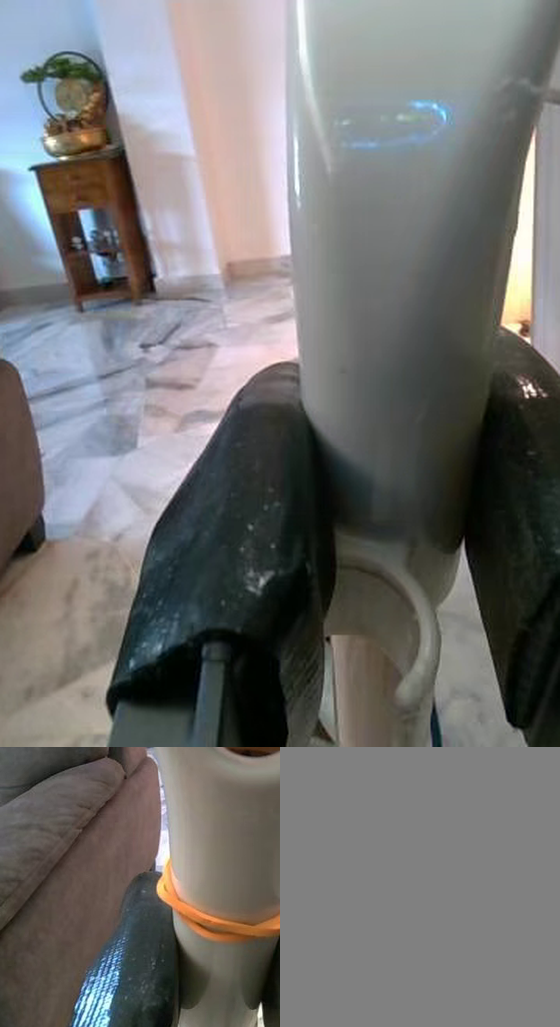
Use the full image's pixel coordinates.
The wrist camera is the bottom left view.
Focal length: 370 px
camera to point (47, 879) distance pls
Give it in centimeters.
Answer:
70.0
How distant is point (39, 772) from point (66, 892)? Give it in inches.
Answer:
14.5
